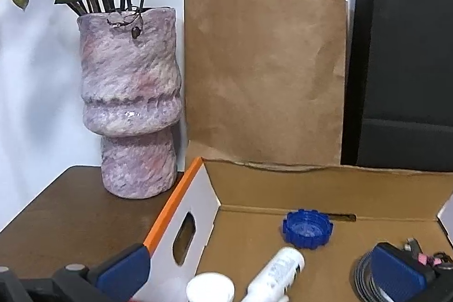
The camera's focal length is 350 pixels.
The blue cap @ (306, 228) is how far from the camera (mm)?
362 millimetres

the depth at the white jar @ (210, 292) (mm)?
278 millimetres

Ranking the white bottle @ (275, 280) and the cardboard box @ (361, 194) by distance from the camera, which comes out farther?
The cardboard box

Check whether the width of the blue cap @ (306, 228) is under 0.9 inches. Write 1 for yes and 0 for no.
0

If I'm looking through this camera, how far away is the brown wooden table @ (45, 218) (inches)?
15.1 inches

